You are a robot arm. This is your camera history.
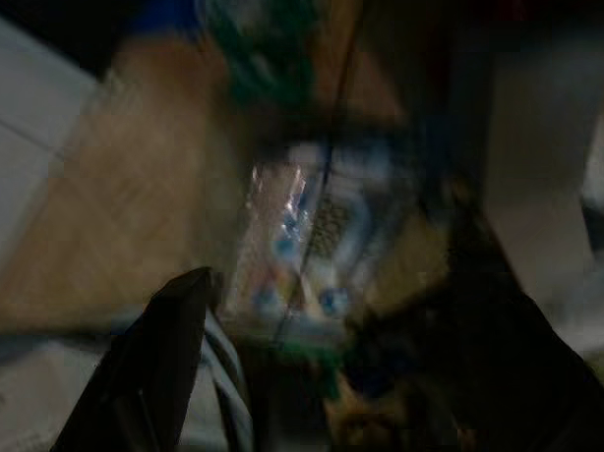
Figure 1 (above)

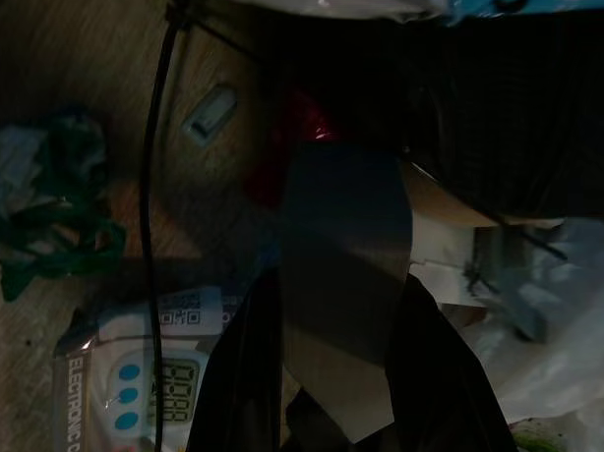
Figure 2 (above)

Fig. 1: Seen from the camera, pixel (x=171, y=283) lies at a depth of 4in.
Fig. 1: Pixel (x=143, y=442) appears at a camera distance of 3in.
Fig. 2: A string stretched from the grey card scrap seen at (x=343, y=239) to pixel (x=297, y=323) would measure 1in.
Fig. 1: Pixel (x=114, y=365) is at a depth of 3in.
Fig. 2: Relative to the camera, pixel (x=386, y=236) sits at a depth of 3in.
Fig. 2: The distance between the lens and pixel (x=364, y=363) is 4in.
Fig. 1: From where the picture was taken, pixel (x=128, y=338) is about 3in away.
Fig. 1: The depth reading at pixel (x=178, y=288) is 4in.
